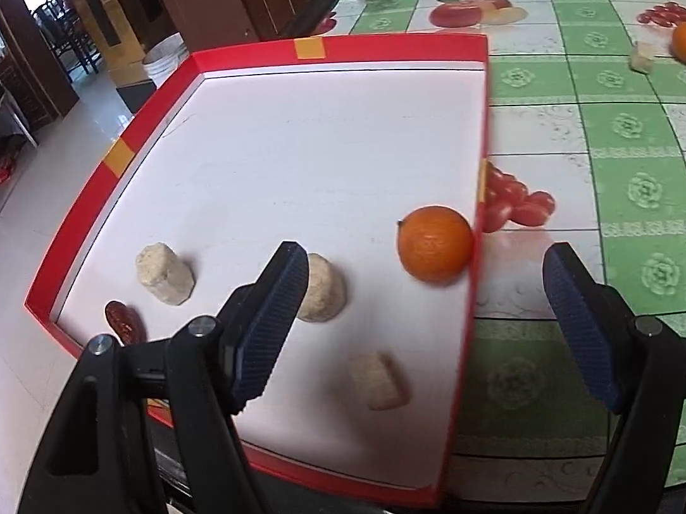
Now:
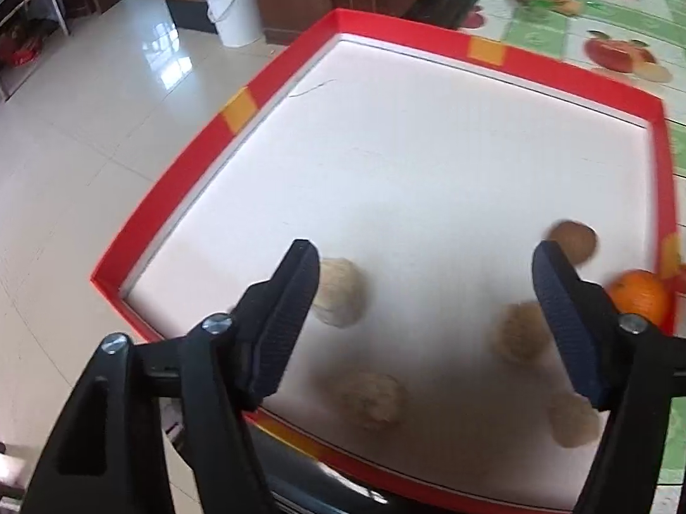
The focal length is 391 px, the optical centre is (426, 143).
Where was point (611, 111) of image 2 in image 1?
[435, 64]
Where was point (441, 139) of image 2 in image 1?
[270, 136]
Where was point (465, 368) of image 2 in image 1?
hidden
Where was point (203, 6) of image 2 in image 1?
[150, 86]
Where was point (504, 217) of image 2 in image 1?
[317, 189]
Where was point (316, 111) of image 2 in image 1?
[179, 143]
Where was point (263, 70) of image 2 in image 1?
[133, 120]
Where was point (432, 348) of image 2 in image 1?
hidden
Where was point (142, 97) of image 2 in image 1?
hidden
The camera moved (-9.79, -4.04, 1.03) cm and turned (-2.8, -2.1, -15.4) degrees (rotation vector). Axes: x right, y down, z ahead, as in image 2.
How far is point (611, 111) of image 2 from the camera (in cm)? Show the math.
In image 1: (435, 64)
Lens distortion: too large to triangulate
Depth by eye ≈ 26.2 cm
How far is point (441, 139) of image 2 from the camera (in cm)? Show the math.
In image 1: (270, 136)
Lens distortion: too large to triangulate
Depth by eye ≈ 24.0 cm
